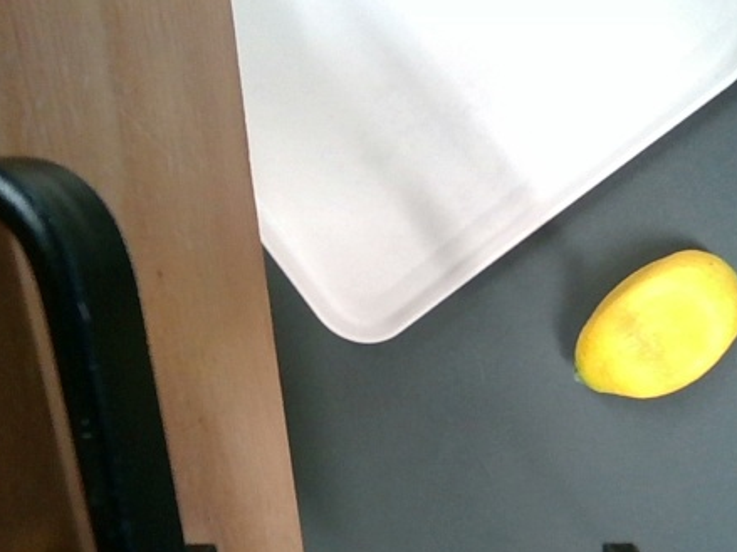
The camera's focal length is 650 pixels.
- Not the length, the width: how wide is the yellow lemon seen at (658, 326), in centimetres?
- 5.5 cm
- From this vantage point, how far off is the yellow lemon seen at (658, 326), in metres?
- 0.286 m
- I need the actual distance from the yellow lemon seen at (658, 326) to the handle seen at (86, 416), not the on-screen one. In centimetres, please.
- 24.7 cm
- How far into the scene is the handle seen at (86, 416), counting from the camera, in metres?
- 0.083 m
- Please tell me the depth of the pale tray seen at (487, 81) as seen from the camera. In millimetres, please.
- 314 mm
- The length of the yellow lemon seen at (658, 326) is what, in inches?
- 3.2 in
